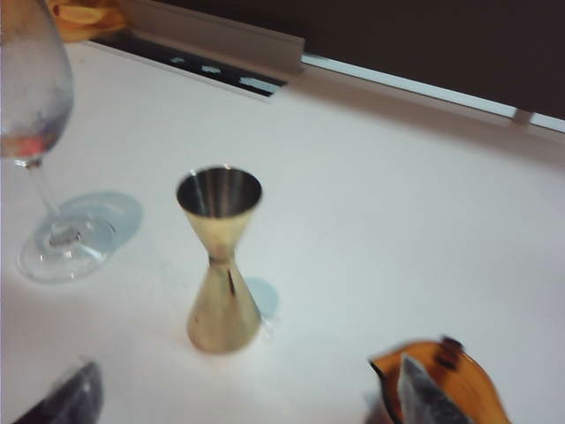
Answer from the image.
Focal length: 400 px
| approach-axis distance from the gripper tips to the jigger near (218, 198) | 0.116 m |
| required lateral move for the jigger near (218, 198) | Left |
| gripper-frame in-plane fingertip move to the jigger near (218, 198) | Left 0.029 m and down 0.021 m |
